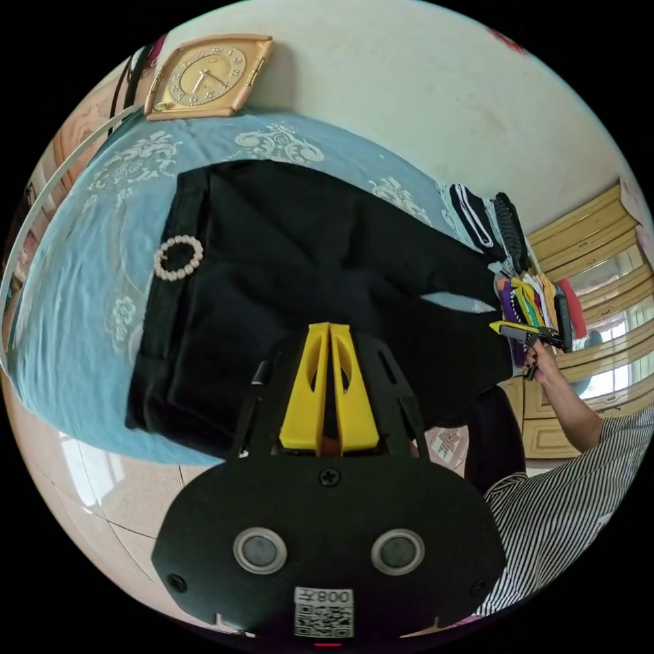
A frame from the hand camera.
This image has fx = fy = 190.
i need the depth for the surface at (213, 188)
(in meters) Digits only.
0.278
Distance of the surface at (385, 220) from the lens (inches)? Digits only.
19.2
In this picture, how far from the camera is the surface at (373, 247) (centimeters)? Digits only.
42.8
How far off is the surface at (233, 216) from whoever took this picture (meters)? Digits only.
0.292
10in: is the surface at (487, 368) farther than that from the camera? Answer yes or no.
yes
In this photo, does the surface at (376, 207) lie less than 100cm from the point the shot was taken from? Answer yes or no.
yes
